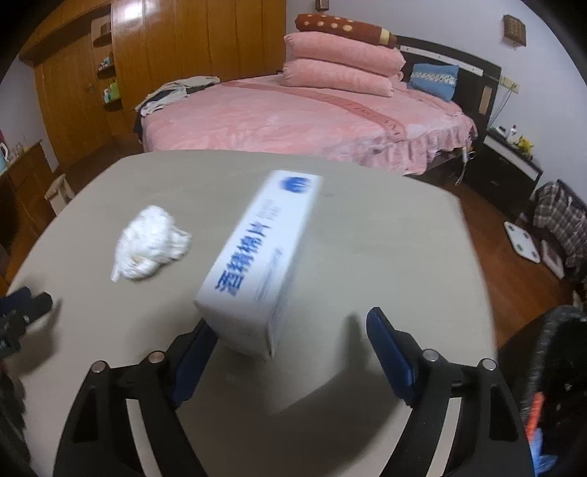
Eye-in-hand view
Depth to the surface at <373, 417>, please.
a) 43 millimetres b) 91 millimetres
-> b
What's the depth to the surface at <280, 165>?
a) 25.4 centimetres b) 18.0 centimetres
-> a
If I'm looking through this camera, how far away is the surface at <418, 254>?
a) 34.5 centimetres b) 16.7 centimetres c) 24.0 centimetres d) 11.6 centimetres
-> b
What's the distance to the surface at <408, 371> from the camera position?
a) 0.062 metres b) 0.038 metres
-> a
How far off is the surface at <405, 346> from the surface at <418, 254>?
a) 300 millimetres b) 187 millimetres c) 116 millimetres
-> c
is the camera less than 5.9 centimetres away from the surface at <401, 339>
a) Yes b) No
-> b
